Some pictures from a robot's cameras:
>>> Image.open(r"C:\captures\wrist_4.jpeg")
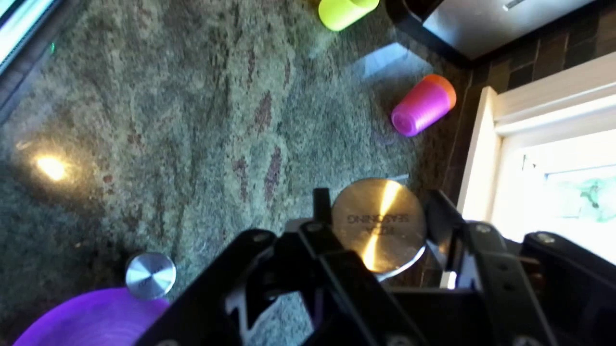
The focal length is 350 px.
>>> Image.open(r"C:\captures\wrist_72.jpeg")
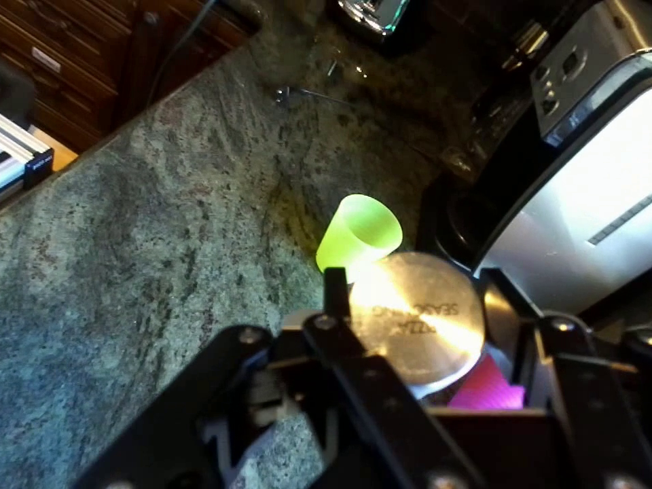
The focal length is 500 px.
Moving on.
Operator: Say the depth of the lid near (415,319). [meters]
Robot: around 0.150 m
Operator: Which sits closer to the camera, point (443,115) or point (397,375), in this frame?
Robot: point (397,375)
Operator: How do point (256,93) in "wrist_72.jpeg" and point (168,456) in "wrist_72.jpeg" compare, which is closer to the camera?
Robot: point (168,456) in "wrist_72.jpeg"
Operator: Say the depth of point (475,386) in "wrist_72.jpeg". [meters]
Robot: around 0.509 m
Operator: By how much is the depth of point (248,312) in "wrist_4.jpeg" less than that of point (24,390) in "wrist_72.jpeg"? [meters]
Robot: 0.253 m
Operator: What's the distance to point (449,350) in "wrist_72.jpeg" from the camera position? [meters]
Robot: around 0.145 m
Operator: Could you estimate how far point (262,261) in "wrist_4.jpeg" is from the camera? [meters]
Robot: around 0.108 m
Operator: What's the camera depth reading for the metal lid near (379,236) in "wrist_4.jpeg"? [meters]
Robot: around 0.151 m
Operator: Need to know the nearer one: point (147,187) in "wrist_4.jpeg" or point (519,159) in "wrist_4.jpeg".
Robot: point (147,187) in "wrist_4.jpeg"
